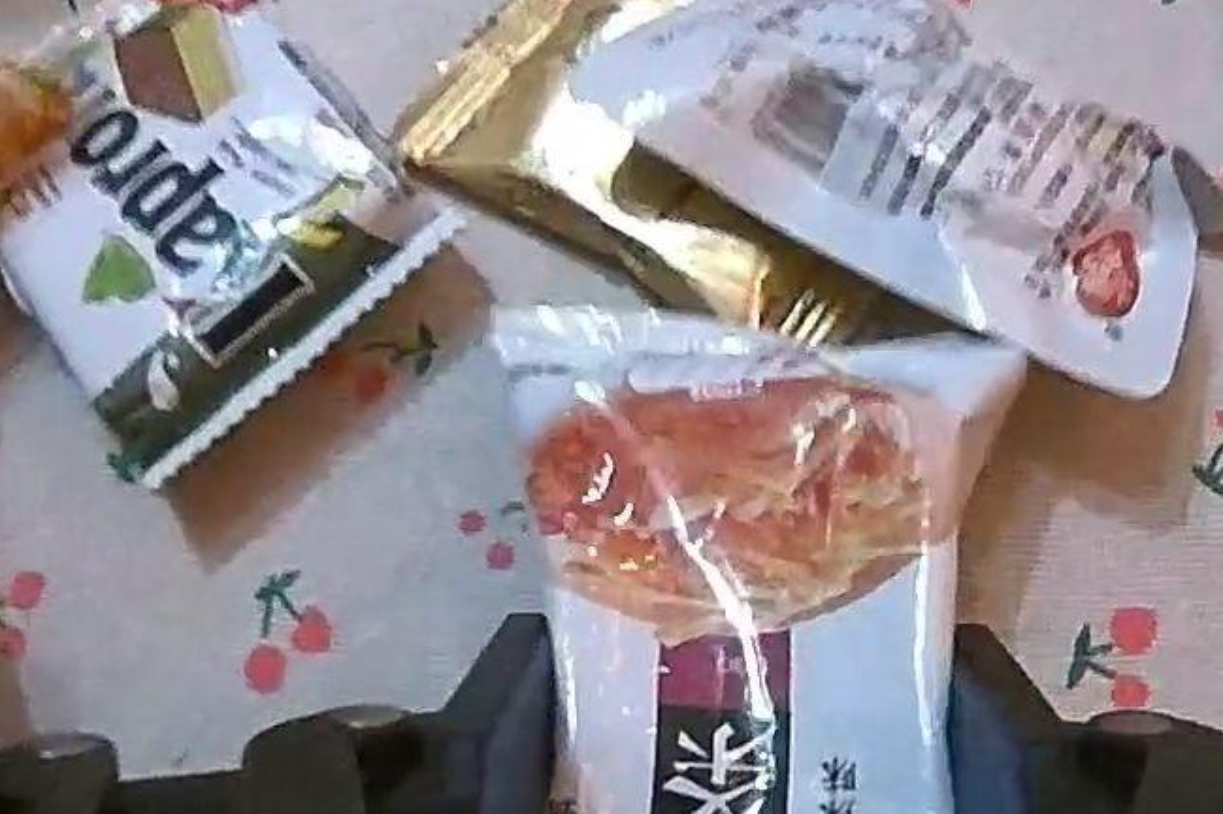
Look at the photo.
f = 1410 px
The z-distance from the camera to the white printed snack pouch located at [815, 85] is 0.192 m.
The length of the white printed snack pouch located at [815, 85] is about 0.085 m.
